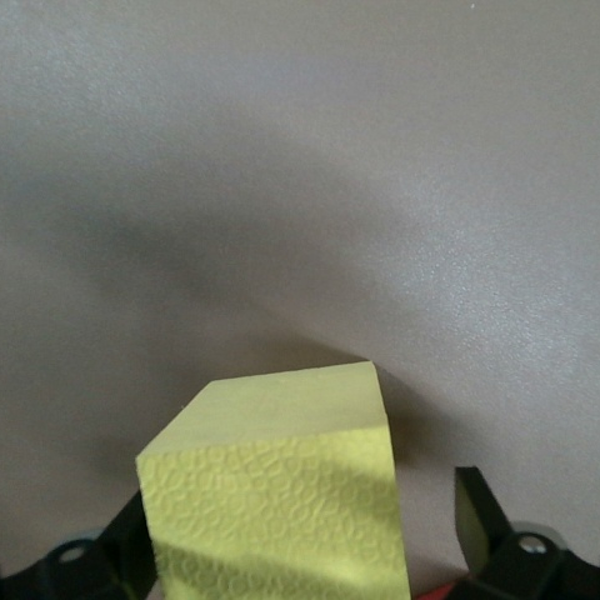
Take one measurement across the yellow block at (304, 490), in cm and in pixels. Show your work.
Real span ≈ 5.8 cm
Edges: (147, 511), (393, 479)
Apparent span = sqrt((393 - 147)^2 + (511 - 479)^2) = 248 px
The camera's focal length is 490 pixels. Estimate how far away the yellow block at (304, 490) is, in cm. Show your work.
Depth = focal length * real span / apparent span = 490 * 5.8 / 248 = 11.5 cm
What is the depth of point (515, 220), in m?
0.168
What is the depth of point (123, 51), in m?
0.162
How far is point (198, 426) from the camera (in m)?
0.126
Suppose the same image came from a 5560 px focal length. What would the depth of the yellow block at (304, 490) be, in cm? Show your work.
Depth = focal length * real span / apparent span = 5560 * 5.8 / 248 = 130.0 cm
